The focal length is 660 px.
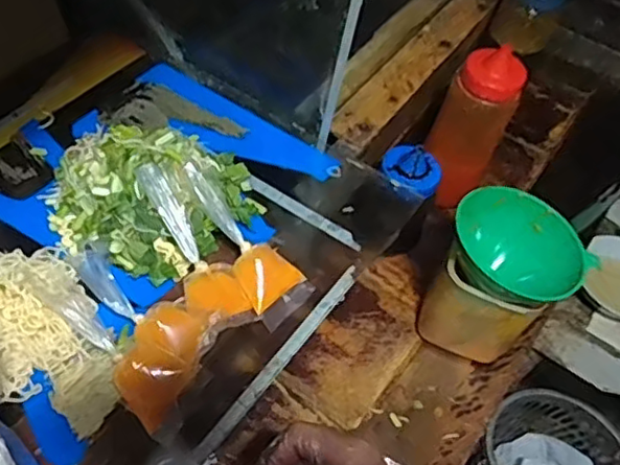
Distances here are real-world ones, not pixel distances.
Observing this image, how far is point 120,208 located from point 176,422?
0.557 ft

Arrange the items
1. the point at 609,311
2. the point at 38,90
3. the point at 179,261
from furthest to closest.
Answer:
the point at 609,311 → the point at 38,90 → the point at 179,261

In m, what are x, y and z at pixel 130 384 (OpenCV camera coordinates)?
(-0.120, 0.100, 0.426)

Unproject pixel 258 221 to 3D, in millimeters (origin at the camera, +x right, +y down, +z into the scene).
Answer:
(-45, -9, 555)

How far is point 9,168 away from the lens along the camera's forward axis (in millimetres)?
556

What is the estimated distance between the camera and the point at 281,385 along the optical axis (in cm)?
61.4

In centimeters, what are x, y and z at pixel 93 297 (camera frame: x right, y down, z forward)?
(-16.0, 4.8, 47.2)

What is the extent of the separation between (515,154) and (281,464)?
55.9 centimetres

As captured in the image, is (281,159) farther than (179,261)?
Yes

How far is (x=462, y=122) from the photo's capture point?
0.684m

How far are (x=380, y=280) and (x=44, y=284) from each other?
367 millimetres

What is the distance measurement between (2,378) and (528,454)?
1.264 meters

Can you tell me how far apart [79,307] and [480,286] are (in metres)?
0.327

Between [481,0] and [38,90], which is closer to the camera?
[38,90]

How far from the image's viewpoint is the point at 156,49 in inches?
26.76

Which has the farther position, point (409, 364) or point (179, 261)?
point (409, 364)

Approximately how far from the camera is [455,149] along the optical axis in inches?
27.92

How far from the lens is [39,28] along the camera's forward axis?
0.639 m

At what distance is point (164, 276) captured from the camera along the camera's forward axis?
497 millimetres

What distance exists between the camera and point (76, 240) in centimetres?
50.5

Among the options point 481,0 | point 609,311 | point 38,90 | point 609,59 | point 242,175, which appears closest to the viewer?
point 242,175

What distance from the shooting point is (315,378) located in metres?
0.624

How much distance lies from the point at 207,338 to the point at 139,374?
52 mm
